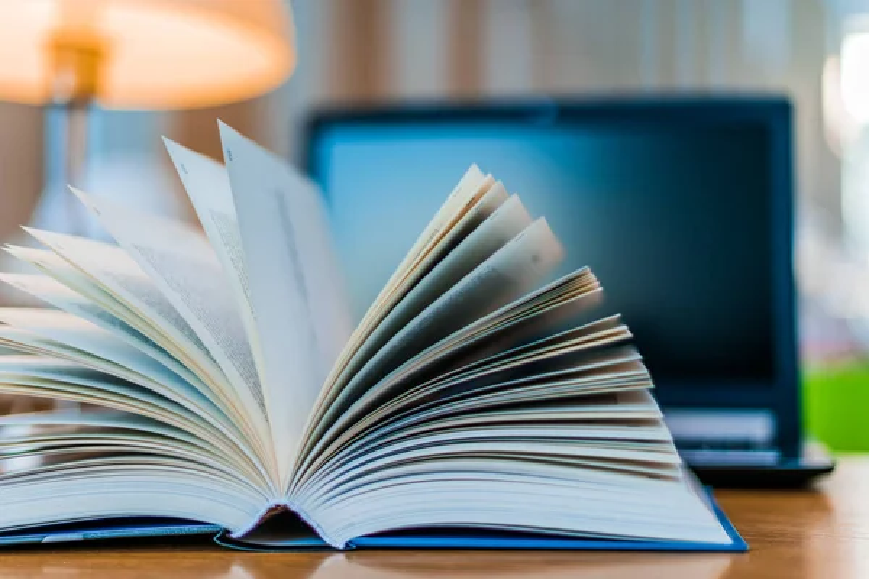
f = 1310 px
Tell me which of pixel column 627, row 290 and the book page at column 287, row 282 sits nearer to the lens. the book page at column 287, row 282
Please compare the laptop at column 622, row 223 and pixel column 107, row 183 and say which is nearer to the camera. the laptop at column 622, row 223
Distance from camera: which is greater, pixel column 545, row 128 or pixel column 516, row 427? pixel column 545, row 128
